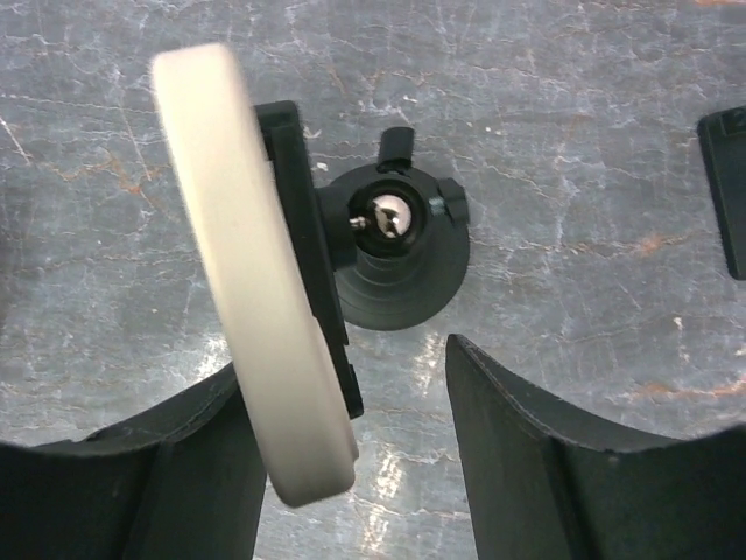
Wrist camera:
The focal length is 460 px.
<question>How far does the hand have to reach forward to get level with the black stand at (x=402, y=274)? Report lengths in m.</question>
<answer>0.12</answer>
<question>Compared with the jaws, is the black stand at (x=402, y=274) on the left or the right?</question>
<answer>right</answer>
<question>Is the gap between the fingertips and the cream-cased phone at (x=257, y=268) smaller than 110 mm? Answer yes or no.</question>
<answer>Yes</answer>
